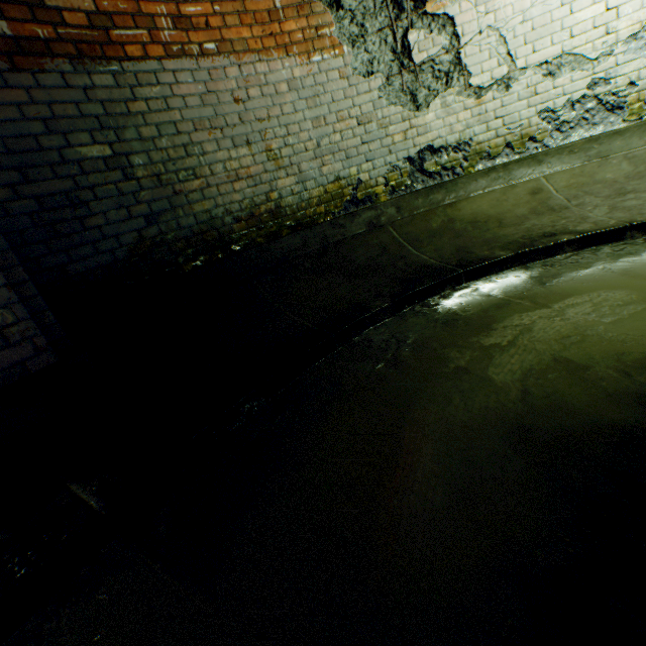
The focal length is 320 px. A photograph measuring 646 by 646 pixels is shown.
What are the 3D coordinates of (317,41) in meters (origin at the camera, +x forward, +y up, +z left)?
(3.18, 2.77, 0.05)

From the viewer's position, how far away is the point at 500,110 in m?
3.47

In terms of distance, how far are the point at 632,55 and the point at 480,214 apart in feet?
6.12

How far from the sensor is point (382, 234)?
357 cm

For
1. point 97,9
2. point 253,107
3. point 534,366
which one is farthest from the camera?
point 253,107

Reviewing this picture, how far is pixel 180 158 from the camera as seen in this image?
2.84 meters

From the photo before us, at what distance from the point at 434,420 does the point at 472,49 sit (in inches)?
154

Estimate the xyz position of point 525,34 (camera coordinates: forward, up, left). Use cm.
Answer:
(318, 284, -199)

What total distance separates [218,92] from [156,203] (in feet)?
3.93

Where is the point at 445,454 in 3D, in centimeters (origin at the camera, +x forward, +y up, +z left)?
(117, -48, -44)

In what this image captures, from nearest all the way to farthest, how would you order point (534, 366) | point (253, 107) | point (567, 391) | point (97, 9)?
1. point (567, 391)
2. point (534, 366)
3. point (97, 9)
4. point (253, 107)

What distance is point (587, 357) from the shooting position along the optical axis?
1.41 m

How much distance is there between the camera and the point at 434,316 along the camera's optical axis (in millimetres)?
2242

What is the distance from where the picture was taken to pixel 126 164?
2584 millimetres

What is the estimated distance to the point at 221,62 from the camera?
2914 millimetres

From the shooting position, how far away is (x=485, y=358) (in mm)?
1624

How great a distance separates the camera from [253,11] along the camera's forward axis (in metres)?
2.94

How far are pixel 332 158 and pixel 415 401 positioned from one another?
2.99 m

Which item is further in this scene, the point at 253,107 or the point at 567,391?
the point at 253,107

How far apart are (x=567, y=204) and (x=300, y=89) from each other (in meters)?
2.85

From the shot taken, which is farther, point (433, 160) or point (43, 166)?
point (433, 160)

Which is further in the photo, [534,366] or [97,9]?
[97,9]

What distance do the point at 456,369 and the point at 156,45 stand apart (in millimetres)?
3355
